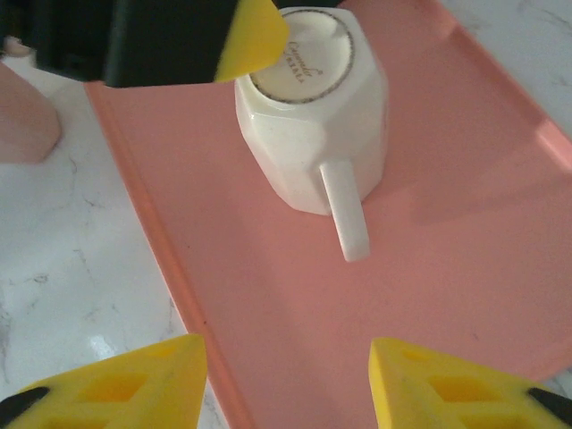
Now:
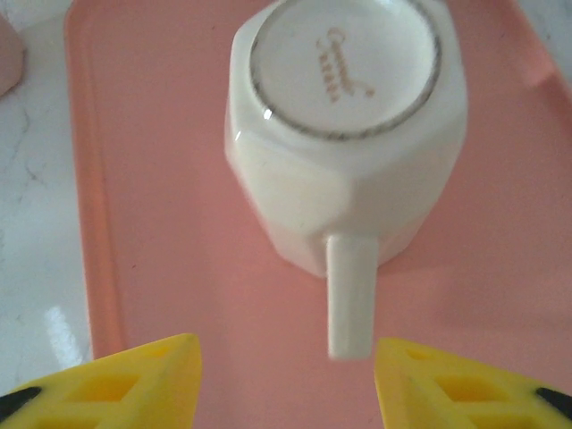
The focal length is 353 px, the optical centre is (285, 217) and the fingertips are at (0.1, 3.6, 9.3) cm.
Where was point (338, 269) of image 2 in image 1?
[331, 185]
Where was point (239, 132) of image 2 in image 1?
[252, 115]
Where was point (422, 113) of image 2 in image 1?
[350, 75]
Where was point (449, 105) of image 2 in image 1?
[365, 67]
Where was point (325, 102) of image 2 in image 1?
[297, 84]
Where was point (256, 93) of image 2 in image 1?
[257, 89]
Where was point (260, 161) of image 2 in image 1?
[268, 127]
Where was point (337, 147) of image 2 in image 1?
[309, 105]
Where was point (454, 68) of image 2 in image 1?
[363, 45]
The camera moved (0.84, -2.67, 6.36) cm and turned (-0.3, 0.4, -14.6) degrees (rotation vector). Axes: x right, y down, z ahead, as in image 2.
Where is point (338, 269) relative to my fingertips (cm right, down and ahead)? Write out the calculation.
Same point in image 1: (331, 185)
Lens distortion: small
With the camera's turn undone = (331, 185) rotated by (0.3, -0.4, 14.6) degrees = (335, 195)
Shift in y = 195 − 269 = -74 px
Pixels from centre = 195 − 217 = -22 px
Depth = (focal length × move down − pixels from centre × move ahead) / shift = (353 × (-2.67) − (-22) × 6.36) / (-74) = (-942.51 − (-139.92)) / (-74) = -802.59 / (-74) = 10.8 cm
Right of the camera = (x − centre x) × depth / focal length = (338 − 285) × 10.8 / 353 = 1.6 cm
Down from the camera = (y − centre y) × depth / focal length = (269 − 217) × 10.8 / 353 = 1.6 cm
Offset = (right, down, depth) − fingertips = (1.6, 1.6, 10.8) − (0.1, 3.6, 9.3) = (1.5, -2.0, 1.5) cm
Between the fingers? no
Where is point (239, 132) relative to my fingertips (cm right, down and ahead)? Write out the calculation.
Same point in image 1: (252, 115)
Lens distortion: small
With the camera's turn undone = (252, 115) rotated by (0.3, -0.4, 14.6) degrees = (277, 108)
Shift in x = 277 − 239 = 38 px
Pixels from centre = 277 − 285 = -8 px
Depth = (focal length × move right − pixels from centre × move ahead) / shift = (353 × 0.84 − (-8) × 6.36) / 38 = (296.52 − (-50.88)) / 38 = 347.4 / 38 = 9.1 cm
Right of the camera = (x − centre x) × depth / focal length = (239 − 285) × 9.1 / 353 = -1.2 cm
Down from the camera = (y − centre y) × depth / focal length = (132 − 217) × 9.1 / 353 = -2.2 cm
Offset = (right, down, depth) − fingertips = (-1.2, -2.2, 9.1) − (0.1, 3.6, 9.3) = (-1.3, -5.8, -0.2) cm
Between the fingers? no
